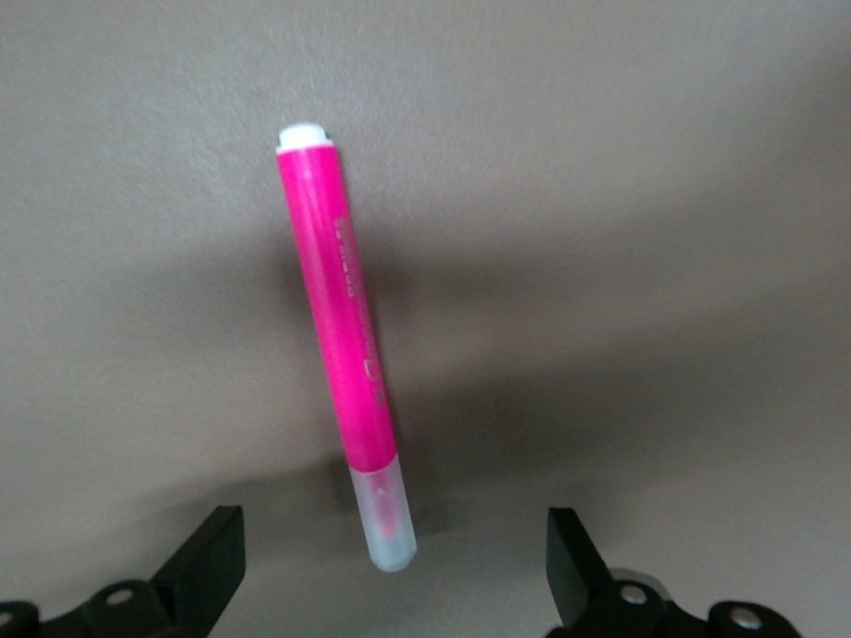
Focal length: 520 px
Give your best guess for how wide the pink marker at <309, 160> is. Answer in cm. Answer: About 1.4 cm.
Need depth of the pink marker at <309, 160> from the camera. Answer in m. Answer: About 0.125 m.
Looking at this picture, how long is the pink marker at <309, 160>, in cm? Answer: About 12.8 cm.
